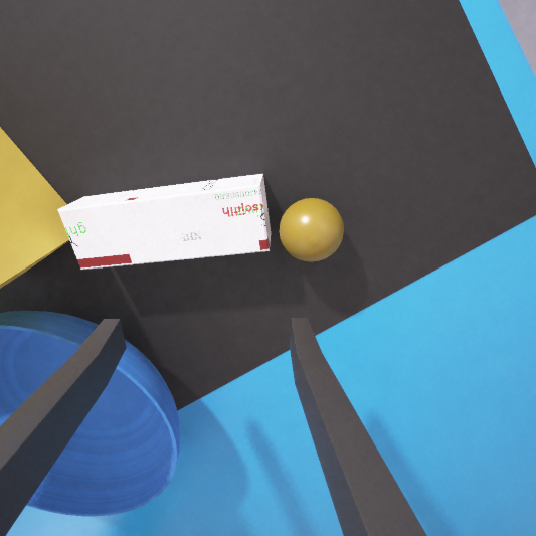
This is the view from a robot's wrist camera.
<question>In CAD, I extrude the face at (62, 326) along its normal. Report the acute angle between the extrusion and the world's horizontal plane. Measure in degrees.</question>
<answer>10</answer>
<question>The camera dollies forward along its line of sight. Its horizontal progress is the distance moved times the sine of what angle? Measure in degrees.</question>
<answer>27</answer>
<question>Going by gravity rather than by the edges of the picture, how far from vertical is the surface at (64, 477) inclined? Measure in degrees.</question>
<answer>30</answer>
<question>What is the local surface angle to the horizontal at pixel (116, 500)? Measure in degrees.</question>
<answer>81</answer>
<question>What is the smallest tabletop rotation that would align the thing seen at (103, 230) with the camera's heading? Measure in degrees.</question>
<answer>78</answer>
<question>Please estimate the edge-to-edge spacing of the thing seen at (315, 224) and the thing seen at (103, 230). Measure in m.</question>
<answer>0.005</answer>
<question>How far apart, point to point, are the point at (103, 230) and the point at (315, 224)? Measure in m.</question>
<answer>0.091</answer>
